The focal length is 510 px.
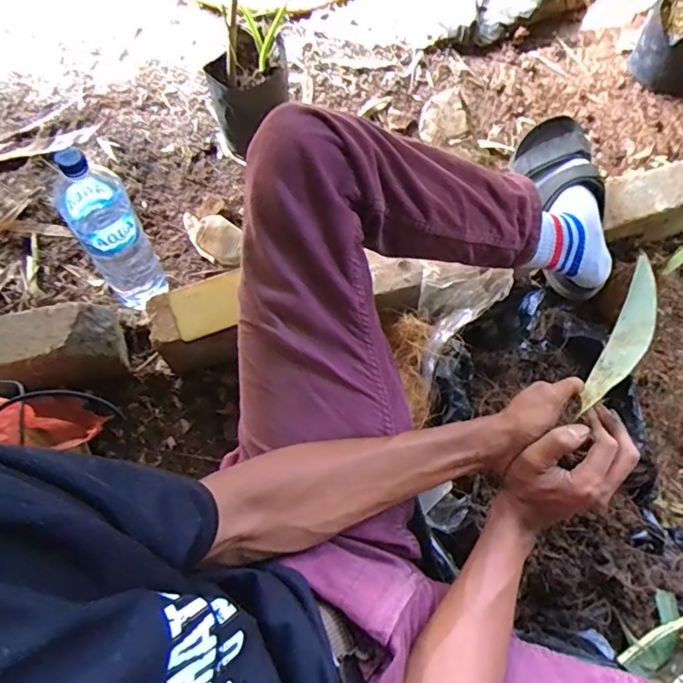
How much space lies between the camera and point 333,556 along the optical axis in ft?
1.396

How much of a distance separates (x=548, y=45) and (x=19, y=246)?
3.973 feet

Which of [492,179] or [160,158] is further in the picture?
[160,158]

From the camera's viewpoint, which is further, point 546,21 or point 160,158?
point 546,21

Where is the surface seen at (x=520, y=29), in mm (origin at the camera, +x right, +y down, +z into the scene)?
(409, -711, 1153)

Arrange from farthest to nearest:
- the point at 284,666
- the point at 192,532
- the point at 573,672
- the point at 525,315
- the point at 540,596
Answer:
1. the point at 525,315
2. the point at 540,596
3. the point at 573,672
4. the point at 284,666
5. the point at 192,532

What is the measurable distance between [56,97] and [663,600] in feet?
4.454

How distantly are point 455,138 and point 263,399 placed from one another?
70.4 centimetres

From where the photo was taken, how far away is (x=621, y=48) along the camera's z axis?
120.5cm

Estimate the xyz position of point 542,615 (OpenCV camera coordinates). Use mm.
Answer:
(278, 380, 701)

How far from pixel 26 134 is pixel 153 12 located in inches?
14.31

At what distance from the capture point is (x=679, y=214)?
0.851 m

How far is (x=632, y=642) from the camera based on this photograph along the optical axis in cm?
66.7

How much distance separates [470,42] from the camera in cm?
111.8

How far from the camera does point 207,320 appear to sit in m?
0.685

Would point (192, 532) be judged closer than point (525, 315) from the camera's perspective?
Yes

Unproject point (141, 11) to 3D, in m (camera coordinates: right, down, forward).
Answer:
(-0.418, -0.690, 1.056)

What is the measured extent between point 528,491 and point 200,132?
916mm

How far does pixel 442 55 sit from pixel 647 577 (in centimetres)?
105.9

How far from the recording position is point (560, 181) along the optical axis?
72.5 cm

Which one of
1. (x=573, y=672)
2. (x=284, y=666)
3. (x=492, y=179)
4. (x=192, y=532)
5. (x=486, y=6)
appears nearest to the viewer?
(x=192, y=532)

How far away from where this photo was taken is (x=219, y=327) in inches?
26.86

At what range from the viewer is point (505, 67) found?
113.7 cm
